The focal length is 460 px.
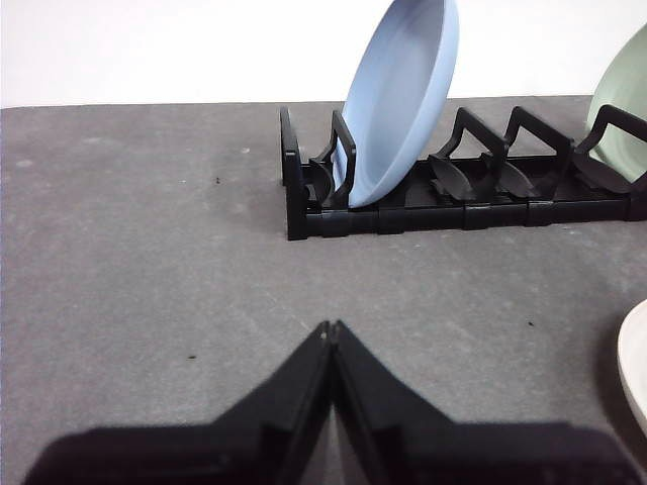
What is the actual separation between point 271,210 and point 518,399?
0.855 ft

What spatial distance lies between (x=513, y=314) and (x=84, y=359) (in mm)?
274

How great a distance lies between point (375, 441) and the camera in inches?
2.82

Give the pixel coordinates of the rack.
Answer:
(465, 197)

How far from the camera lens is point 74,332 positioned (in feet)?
0.950

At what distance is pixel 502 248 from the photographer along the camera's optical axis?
384mm

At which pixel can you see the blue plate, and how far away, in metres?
(399,96), 0.413 metres

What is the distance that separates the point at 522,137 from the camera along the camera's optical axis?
604 mm

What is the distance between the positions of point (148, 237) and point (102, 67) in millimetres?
400

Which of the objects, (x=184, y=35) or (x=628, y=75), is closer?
(x=628, y=75)

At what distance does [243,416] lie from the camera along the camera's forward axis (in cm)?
8.0

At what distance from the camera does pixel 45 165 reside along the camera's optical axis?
1.624ft

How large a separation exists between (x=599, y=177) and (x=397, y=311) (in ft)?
0.946

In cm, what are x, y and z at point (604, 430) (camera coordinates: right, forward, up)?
(14.4, 24.2, -9.9)

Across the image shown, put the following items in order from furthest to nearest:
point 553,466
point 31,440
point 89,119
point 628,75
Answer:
point 89,119 > point 628,75 > point 31,440 > point 553,466

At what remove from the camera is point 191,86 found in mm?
684

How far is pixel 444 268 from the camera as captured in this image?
358mm

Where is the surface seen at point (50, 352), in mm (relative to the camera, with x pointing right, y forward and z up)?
(-168, 275, -65)

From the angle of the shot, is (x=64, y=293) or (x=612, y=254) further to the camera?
(x=612, y=254)
